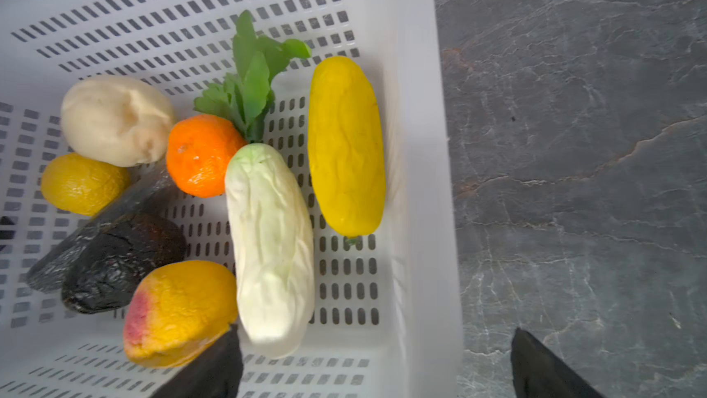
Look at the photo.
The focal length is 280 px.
Q: If each half of the frame held a separate inventory, which half's inventory, left or right, would contain the white basket at <123, 15>?
(A) right (B) left
A: (B) left
Q: If this picture were projected onto a screen, which side would the lemon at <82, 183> be on for the audience in front: left or right?
(A) left (B) right
A: (A) left
Q: If each half of the frame held a separate inventory, which half's inventory, left or right, would be missing the lemon?
(A) right (B) left
A: (A) right
